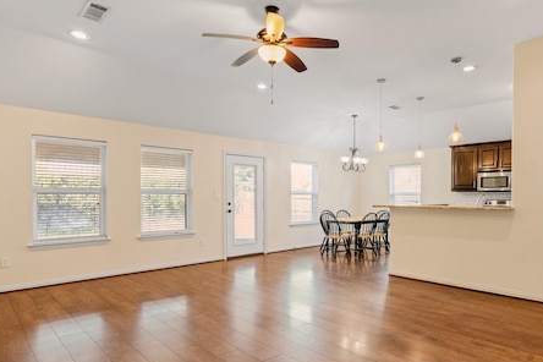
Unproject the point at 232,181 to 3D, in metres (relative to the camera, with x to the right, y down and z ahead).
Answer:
(-0.70, 0.03, 6.77)

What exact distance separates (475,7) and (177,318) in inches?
156

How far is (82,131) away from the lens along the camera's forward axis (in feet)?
17.4

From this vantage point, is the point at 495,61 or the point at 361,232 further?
the point at 361,232

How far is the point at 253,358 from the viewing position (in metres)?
2.46

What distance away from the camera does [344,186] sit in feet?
29.2

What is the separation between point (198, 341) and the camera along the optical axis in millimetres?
2825

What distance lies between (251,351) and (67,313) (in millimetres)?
2220

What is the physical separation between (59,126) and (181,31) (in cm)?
255

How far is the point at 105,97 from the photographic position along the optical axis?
511cm

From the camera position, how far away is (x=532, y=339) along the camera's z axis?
247 centimetres

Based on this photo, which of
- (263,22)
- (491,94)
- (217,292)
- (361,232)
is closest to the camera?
(263,22)

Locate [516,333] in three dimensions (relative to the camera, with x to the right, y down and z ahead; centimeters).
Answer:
(208, 129, 260)

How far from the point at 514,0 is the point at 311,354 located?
335 cm

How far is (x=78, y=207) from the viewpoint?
5302 mm

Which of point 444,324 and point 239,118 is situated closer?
point 444,324

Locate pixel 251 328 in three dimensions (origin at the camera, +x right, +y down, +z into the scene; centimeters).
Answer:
(-17, 132, 305)

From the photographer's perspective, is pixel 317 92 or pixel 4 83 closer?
pixel 4 83

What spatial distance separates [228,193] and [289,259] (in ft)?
5.58

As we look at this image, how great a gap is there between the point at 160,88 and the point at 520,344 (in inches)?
203

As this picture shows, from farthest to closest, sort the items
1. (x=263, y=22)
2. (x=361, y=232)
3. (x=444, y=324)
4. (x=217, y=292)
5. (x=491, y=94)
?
(x=361, y=232), (x=491, y=94), (x=217, y=292), (x=263, y=22), (x=444, y=324)

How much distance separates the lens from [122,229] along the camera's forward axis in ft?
18.2

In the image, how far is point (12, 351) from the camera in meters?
2.86
